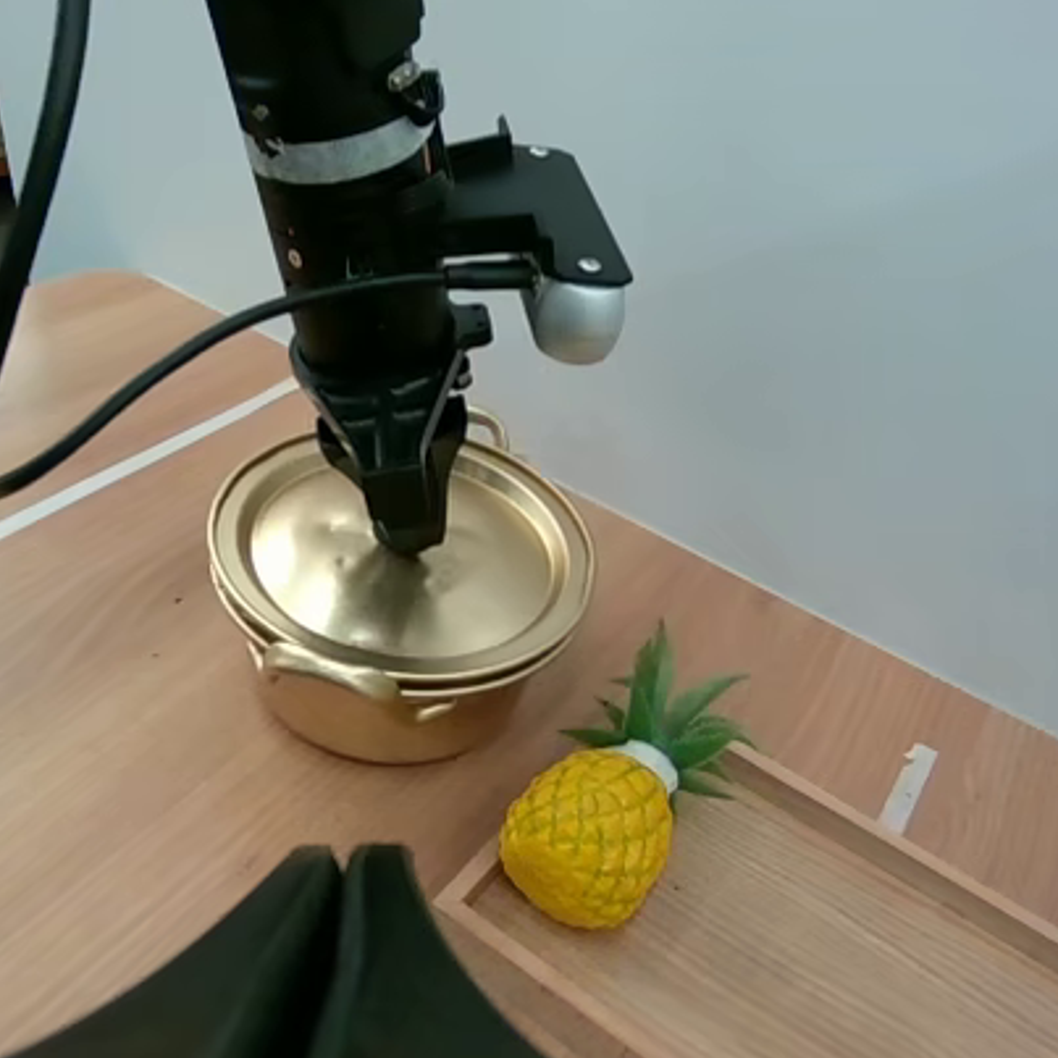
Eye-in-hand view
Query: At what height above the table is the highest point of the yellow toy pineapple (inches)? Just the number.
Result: 2.7
